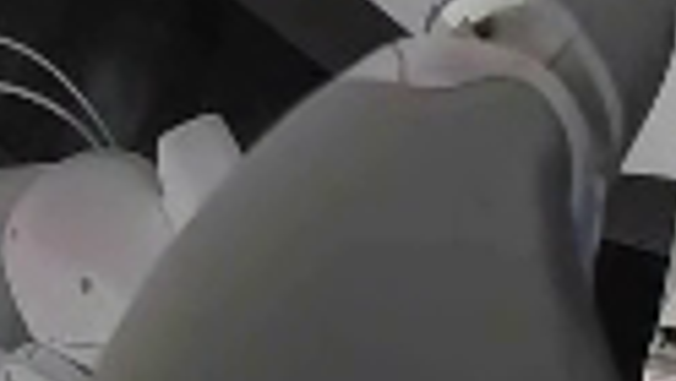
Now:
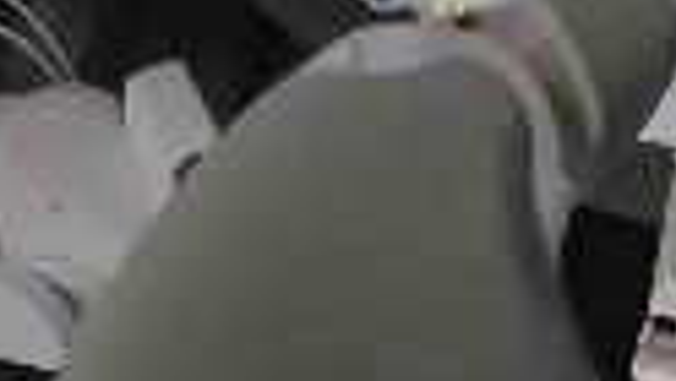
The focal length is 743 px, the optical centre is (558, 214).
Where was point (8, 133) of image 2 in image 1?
[34, 204]
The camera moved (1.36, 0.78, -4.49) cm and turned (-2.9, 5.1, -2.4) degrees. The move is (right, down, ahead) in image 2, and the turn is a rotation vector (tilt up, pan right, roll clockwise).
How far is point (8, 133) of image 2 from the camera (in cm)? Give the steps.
In image 1: (34, 204)
Lens distortion: too large to triangulate
Depth by eye ≈ 29.1 cm
